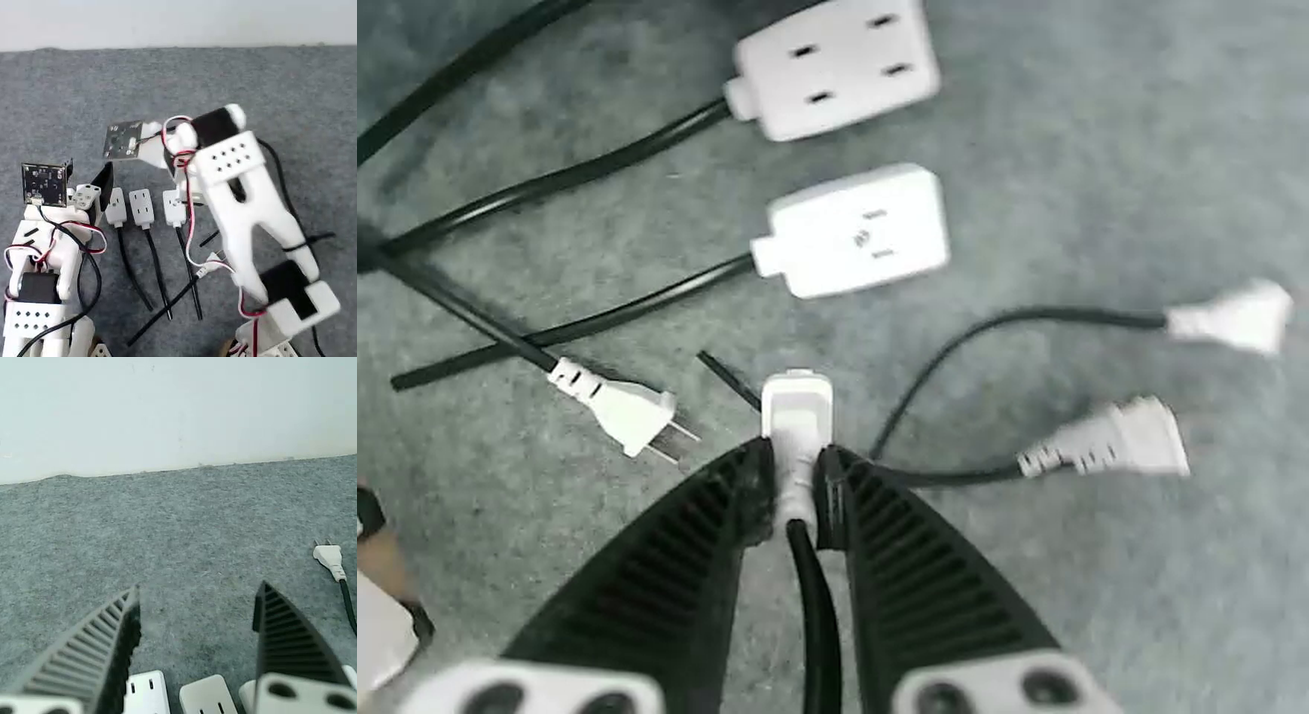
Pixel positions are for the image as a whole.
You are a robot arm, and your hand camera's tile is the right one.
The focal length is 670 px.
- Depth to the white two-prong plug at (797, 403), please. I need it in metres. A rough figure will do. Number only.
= 0.14
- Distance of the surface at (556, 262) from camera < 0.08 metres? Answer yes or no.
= No.
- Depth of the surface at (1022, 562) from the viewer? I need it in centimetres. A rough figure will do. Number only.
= 27
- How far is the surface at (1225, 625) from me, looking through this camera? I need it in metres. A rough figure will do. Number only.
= 0.29
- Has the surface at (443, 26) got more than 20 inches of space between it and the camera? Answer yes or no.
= No.
